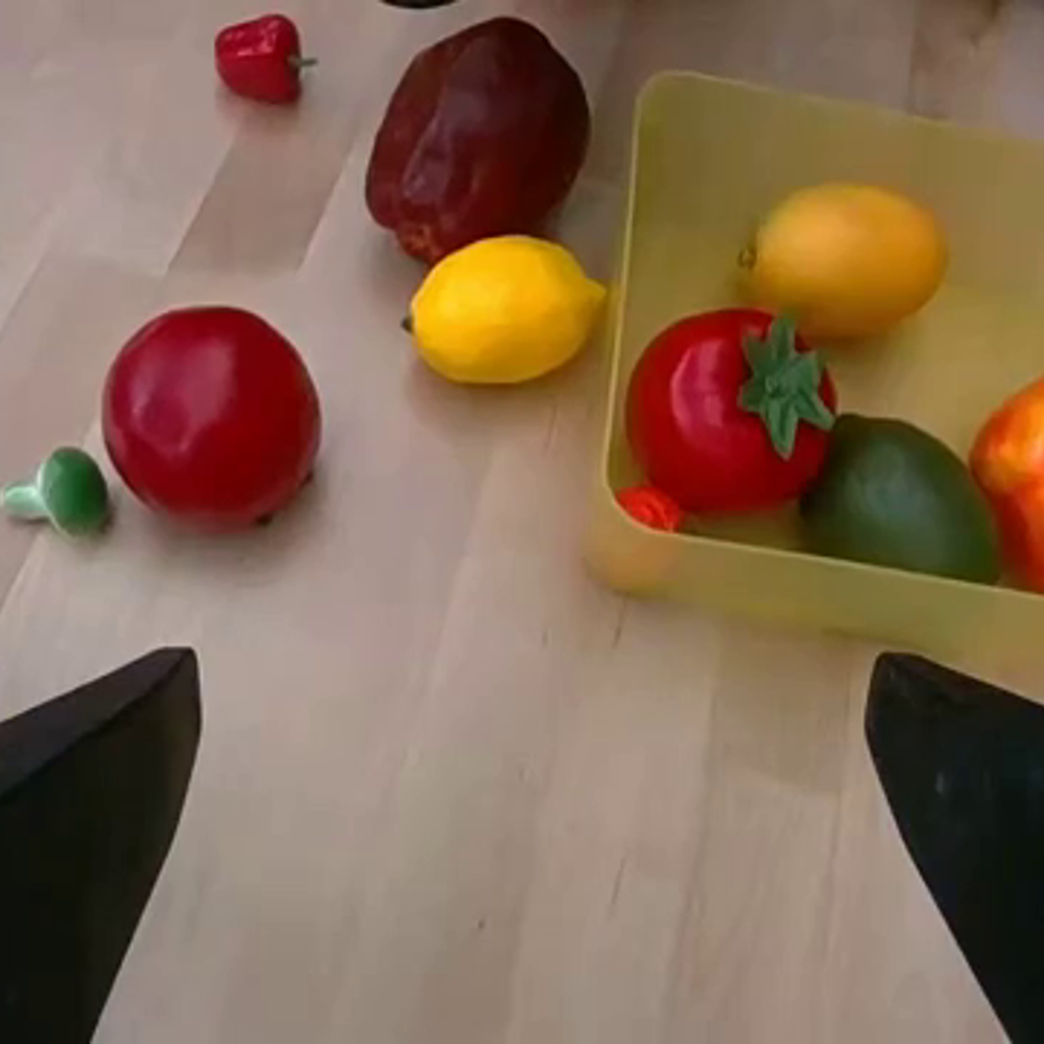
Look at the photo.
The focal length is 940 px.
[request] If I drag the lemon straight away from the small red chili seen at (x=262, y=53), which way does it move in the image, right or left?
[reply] right
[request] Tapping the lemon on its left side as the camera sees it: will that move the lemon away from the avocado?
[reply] no
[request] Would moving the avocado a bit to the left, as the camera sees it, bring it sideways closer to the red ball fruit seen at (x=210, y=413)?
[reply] yes
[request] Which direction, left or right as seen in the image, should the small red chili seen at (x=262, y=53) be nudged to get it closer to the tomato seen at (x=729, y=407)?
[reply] right
